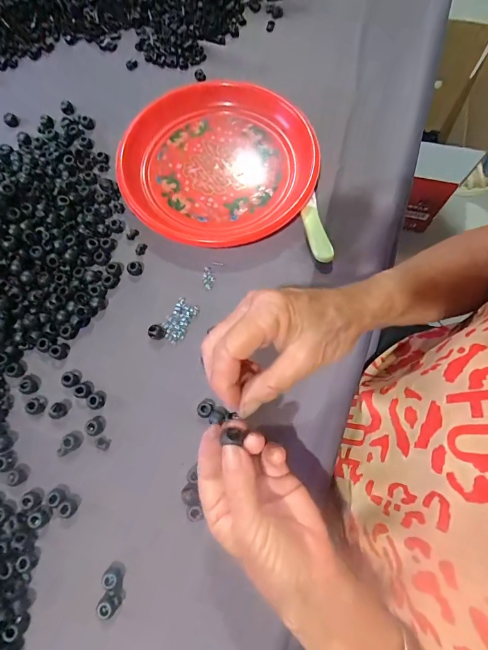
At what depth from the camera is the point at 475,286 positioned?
0.993ft

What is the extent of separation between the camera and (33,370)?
14.48 inches

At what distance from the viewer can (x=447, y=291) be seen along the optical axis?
29.5cm

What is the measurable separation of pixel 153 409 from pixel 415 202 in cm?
81.0

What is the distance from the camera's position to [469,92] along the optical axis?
0.92 metres

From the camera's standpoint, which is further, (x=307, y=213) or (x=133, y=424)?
(x=307, y=213)

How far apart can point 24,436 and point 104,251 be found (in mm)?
203

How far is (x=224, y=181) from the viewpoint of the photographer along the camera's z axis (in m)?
0.43

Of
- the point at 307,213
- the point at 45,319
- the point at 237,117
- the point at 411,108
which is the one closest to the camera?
the point at 45,319

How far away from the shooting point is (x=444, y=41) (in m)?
0.85

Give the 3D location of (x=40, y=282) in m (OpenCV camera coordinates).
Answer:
(-0.212, -0.044, 0.377)

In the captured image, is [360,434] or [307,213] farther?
[307,213]

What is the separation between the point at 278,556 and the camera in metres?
0.23

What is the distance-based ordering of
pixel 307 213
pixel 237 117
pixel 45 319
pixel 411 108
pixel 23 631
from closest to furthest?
pixel 23 631 < pixel 45 319 < pixel 307 213 < pixel 237 117 < pixel 411 108

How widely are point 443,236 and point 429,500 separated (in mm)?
1052

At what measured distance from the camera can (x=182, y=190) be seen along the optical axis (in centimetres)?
43.2

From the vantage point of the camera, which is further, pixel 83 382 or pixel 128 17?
pixel 128 17

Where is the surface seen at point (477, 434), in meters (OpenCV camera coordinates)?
(0.137, 0.065, 0.213)

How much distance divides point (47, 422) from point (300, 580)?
26.6 centimetres

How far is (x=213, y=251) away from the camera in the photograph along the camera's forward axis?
15.94 inches

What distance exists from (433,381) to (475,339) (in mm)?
39

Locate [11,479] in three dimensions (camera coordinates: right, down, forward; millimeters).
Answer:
(-210, 140, 327)

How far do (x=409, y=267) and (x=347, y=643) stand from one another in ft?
0.86
